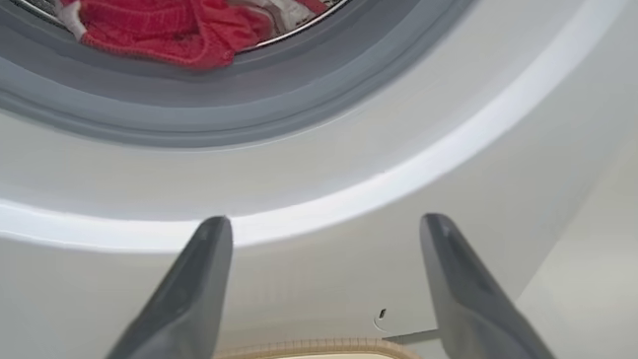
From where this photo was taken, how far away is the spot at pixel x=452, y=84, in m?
0.272

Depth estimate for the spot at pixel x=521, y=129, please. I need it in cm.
28.7

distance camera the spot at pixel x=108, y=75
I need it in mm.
253

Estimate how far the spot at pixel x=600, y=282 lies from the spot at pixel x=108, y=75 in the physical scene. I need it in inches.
23.1

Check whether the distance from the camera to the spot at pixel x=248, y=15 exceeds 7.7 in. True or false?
True

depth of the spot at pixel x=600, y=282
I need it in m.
0.579

